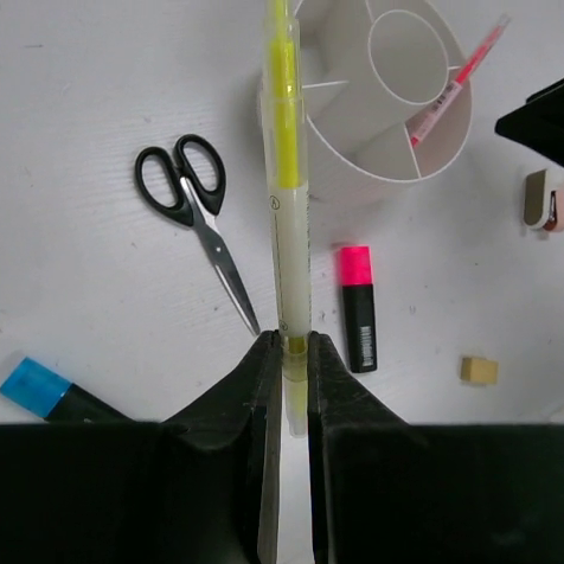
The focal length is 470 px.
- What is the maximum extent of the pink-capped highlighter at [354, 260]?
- Probably 4.1 in.
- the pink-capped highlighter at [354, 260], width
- About 1.0 in across.
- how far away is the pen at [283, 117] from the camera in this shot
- Looks like 4.0 in.
